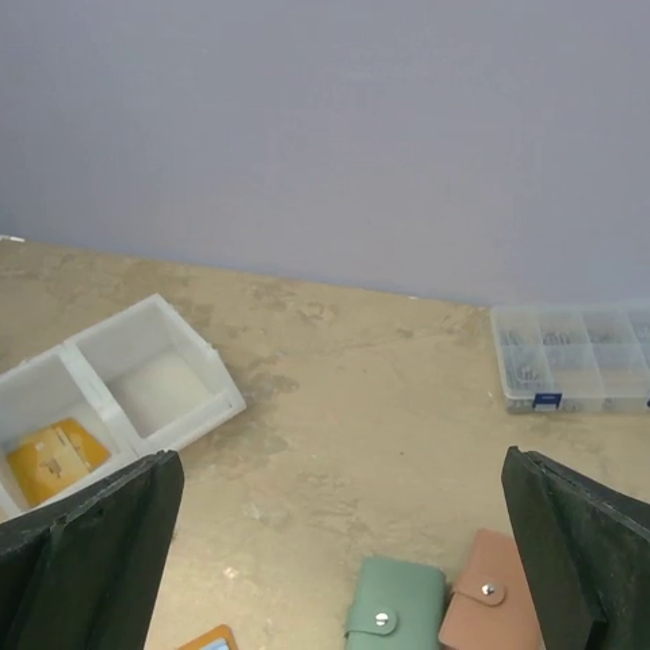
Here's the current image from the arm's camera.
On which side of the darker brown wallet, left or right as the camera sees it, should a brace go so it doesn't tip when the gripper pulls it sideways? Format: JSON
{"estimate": "left"}
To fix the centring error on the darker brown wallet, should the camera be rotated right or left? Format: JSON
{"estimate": "right"}
